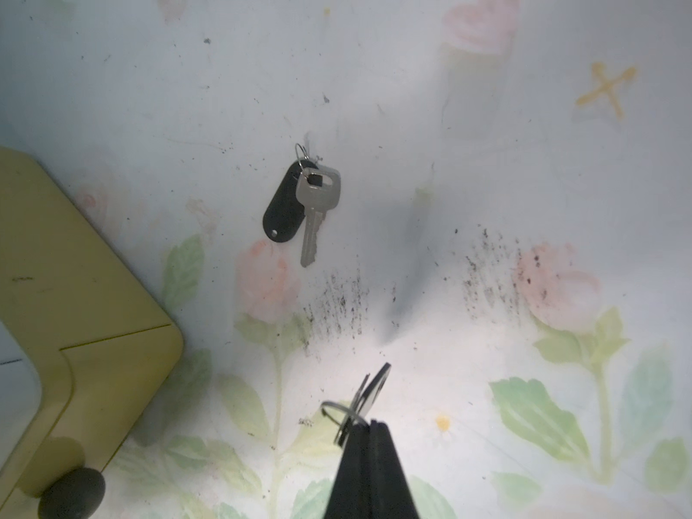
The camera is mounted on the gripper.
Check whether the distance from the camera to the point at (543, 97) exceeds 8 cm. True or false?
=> True
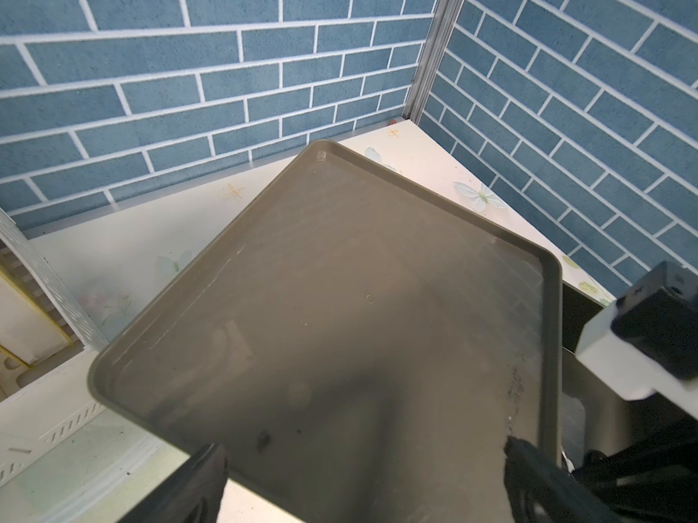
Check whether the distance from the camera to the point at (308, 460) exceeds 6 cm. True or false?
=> True
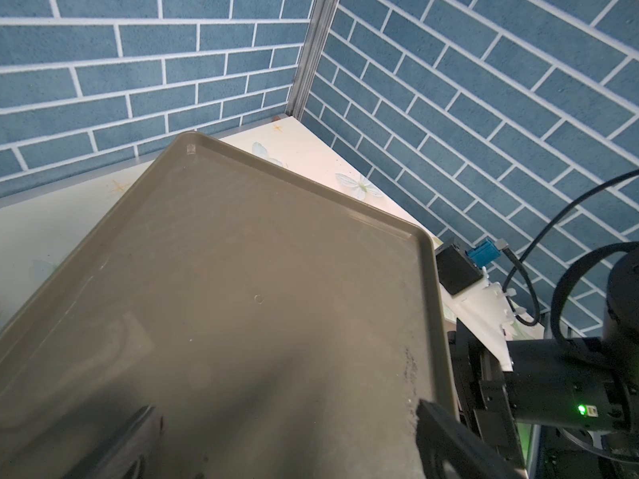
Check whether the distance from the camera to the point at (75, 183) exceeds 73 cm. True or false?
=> False
